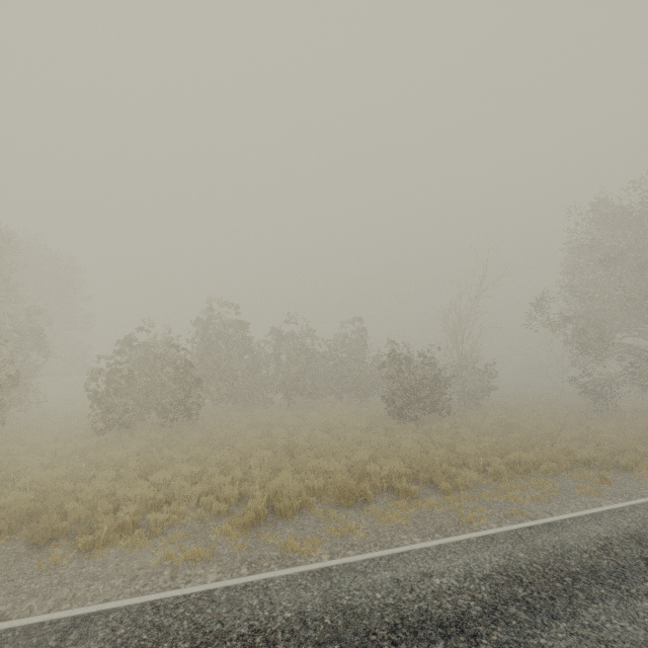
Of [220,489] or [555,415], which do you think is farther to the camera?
[555,415]

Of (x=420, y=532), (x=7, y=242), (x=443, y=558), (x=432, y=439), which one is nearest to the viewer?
(x=443, y=558)

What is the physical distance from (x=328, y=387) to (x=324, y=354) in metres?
2.67

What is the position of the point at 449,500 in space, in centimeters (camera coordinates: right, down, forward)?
(328, 463, 849)

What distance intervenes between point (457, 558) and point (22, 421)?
72.5 ft

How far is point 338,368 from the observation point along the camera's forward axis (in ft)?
87.0

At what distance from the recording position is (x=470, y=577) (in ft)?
17.0

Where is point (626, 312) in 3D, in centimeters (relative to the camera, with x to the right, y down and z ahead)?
(1740, -67, 1866)

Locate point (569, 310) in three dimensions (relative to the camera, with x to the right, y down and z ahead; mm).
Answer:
(15642, -871, 20641)

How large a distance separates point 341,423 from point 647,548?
14.2m

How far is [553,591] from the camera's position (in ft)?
15.9

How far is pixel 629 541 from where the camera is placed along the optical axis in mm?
6305

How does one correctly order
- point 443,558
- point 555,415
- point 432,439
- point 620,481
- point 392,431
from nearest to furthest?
point 443,558 → point 620,481 → point 432,439 → point 392,431 → point 555,415

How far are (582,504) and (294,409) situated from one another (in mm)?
16989

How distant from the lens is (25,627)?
4.22 meters

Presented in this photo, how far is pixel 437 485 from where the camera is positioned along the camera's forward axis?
31.8 ft

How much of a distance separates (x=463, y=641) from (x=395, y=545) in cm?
252

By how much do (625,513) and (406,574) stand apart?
20.1ft

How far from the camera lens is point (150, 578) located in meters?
5.41

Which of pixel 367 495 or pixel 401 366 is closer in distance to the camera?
pixel 367 495

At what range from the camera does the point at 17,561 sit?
19.2 feet

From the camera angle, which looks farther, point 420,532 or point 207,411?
point 207,411

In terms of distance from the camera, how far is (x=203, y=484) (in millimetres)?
8938
